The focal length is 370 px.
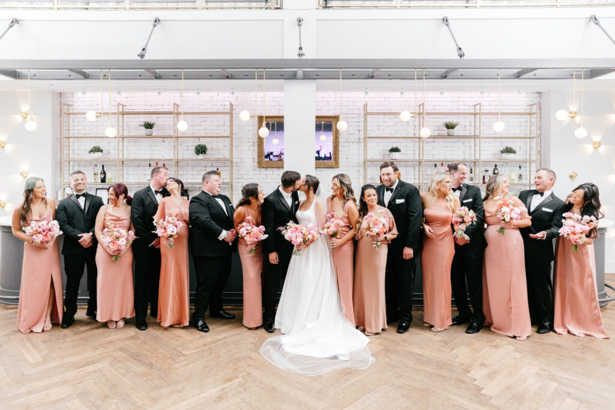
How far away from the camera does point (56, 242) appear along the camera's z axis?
14.1 feet

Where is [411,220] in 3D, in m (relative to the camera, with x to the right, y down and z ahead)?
(1.15, 0.17, 4.13)

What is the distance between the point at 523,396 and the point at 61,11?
7.93 meters

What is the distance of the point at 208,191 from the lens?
13.8ft

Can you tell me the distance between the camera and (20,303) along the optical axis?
4160mm

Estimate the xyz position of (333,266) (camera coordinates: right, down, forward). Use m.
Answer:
(0.29, 0.68, 4.12)

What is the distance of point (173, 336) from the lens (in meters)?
4.04

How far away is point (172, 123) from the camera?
7.97 meters

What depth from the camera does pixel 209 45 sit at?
5.97m

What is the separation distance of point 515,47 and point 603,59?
1639 mm

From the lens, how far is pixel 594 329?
13.3ft

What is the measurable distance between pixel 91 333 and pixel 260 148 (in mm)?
4794

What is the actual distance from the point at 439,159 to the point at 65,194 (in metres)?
7.83

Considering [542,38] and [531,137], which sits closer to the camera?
[542,38]

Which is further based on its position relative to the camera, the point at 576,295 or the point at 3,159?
the point at 3,159

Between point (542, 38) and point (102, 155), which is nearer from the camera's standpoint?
point (542, 38)

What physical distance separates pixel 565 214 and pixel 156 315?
4.83 metres

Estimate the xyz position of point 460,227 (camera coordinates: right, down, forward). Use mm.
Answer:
(1631, 237, 3975)

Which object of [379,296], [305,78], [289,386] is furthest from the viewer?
[305,78]

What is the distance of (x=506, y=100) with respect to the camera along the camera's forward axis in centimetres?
786

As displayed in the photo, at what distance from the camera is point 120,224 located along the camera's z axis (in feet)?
13.9

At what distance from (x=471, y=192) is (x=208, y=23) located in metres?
4.74

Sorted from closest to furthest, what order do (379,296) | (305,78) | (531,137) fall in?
(379,296)
(305,78)
(531,137)
